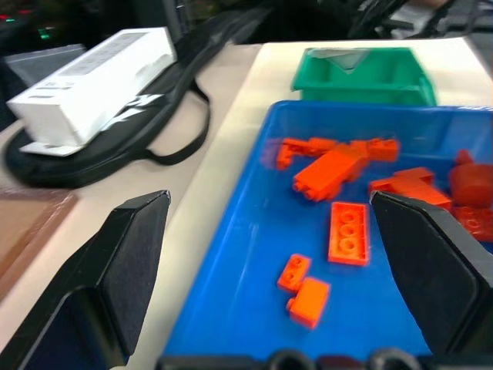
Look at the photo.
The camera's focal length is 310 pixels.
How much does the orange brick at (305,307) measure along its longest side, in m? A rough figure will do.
around 0.03 metres

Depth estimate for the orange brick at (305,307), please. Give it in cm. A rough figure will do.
Approximately 21 centimetres.

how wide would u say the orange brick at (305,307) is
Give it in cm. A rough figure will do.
Close to 2 centimetres.

